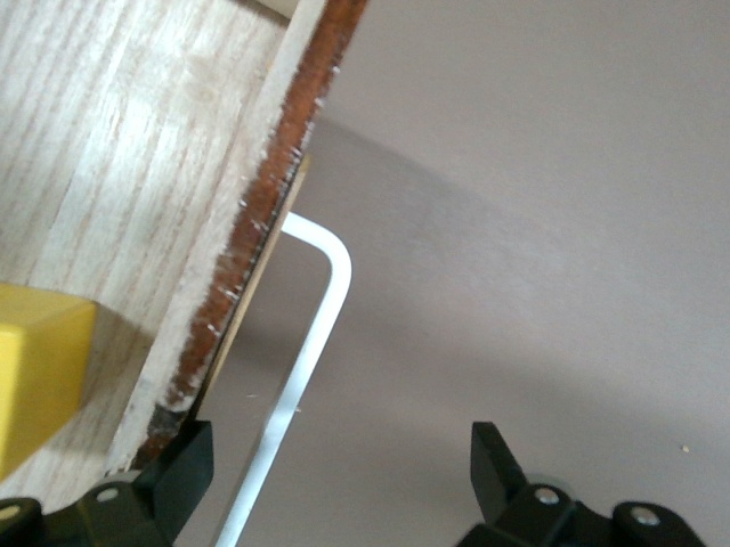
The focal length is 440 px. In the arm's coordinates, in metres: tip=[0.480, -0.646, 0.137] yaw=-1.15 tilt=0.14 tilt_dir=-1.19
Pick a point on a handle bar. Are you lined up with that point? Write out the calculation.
Handle bar: at (314, 331)
Where the gripper would land: (324, 350)
Gap right in the image ≈ -0.006 m
Gap up in the image ≈ 0.014 m
Image right, in the arm's axes = (cos(yaw), sin(yaw)) = (cos(-1.15), sin(-1.15)) = (0.408, -0.913)
Image up, in the arm's axes = (-sin(yaw), cos(yaw)) = (0.913, 0.408)
Move = gap right · image right + gap up · image up = -0.006 · (0.408, -0.913) + 0.014 · (0.913, 0.408) = (0.010, 0.011) m
Target = tip + move = (0.480, -0.646) + (0.010, 0.011) = (0.490, -0.635) m
Distance to move = √(0.010² + 0.011²) = 0.015 m
Lined up (within 0.02 m)? 0.015 < 0.02, so yes
